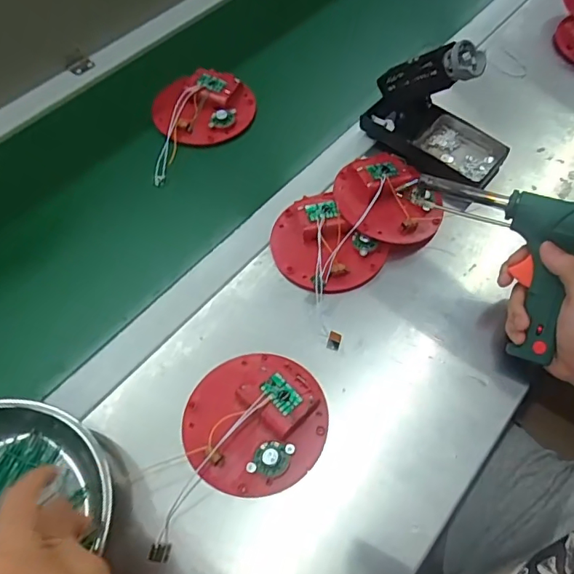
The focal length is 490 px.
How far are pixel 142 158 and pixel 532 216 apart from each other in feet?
1.530

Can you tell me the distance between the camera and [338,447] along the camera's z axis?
41.6 cm

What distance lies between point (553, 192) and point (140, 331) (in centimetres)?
48.4

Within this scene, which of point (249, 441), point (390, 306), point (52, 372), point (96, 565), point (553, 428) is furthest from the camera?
point (553, 428)

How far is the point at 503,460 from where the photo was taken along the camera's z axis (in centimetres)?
50.8

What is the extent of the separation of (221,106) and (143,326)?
0.303 m

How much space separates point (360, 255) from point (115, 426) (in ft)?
0.911

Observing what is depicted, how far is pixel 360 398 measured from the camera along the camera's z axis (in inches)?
17.14

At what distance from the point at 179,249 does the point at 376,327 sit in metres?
0.310

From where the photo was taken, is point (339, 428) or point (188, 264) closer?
point (339, 428)

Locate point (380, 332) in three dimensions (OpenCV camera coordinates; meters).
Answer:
(0.093, 0.046, 0.468)

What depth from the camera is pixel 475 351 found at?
44.9cm

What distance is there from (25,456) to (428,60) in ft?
1.718

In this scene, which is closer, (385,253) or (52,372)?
(385,253)

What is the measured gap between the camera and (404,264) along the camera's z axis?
496 mm

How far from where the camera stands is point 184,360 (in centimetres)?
47.0

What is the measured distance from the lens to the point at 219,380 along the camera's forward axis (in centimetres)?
44.1

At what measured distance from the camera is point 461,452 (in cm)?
39.9

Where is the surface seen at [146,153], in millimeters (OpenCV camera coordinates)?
(-167, -162, 644)

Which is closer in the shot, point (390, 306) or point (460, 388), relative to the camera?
point (460, 388)

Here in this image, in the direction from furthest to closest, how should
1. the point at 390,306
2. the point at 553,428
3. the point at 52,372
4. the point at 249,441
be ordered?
the point at 553,428
the point at 52,372
the point at 390,306
the point at 249,441

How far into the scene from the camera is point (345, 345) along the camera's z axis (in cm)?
46.6

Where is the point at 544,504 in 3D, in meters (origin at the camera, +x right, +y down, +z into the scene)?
(0.279, 0.236, 0.476)
